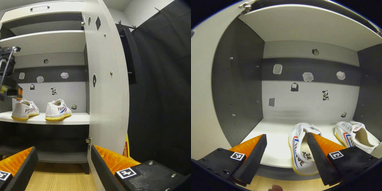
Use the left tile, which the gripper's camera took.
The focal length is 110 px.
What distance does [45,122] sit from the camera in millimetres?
374

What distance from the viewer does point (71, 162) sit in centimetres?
39.1

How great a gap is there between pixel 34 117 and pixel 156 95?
3.034 feet

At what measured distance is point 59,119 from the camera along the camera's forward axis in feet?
1.24

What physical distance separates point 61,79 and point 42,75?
12.5cm

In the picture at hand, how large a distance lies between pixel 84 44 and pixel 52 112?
45.9cm

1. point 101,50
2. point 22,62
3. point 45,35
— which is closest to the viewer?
point 101,50

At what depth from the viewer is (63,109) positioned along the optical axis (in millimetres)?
398

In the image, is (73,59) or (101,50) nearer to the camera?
(101,50)

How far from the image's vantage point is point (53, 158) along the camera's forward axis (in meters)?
0.39

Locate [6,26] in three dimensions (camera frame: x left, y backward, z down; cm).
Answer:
(48.4, -37.4, -49.1)

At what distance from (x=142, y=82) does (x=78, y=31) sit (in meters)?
0.75

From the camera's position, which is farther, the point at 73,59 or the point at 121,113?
the point at 73,59

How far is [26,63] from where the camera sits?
60.3 centimetres

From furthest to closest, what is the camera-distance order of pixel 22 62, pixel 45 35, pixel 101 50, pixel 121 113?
pixel 22 62
pixel 45 35
pixel 101 50
pixel 121 113

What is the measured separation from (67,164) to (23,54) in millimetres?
829

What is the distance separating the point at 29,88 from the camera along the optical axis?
1.999 ft

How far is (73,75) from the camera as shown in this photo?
26.81 inches

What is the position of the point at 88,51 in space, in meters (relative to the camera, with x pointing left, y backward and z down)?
(0.018, -0.416, -0.200)

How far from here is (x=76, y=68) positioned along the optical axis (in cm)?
68.6

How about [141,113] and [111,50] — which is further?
[141,113]

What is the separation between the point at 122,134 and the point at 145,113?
34.84 inches

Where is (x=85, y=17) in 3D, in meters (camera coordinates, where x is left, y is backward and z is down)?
(0.010, -0.375, -0.388)
